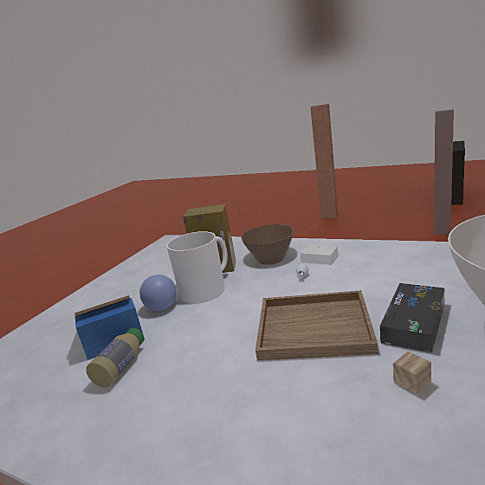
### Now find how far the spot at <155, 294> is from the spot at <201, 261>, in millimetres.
~98 millimetres

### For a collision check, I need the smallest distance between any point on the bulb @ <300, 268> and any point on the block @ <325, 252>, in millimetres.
~43 millimetres

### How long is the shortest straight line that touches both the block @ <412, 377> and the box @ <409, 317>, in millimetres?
~43 millimetres

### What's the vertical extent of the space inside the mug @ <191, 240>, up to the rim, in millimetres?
~104 millimetres

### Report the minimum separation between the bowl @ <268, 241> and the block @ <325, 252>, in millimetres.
~29 millimetres

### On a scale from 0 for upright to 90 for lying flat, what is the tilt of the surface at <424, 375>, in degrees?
~0°

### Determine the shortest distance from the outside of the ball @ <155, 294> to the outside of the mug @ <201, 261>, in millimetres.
~6 millimetres

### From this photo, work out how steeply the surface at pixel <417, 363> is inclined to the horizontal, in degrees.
~0°

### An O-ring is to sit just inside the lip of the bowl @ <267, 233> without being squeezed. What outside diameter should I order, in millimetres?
~111 millimetres

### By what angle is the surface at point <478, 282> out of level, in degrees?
~67°

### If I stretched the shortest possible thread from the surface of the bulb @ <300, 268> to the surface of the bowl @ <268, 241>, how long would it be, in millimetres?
~59 millimetres

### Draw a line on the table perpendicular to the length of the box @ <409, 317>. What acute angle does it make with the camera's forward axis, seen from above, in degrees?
~58°

